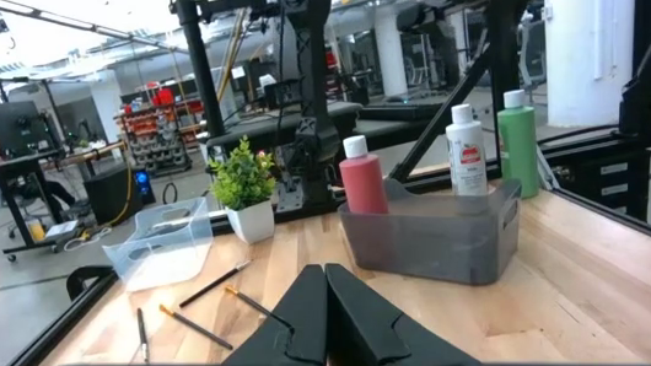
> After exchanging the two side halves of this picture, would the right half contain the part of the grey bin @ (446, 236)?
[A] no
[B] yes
[A]
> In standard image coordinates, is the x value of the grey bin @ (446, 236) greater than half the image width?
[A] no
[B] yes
[B]
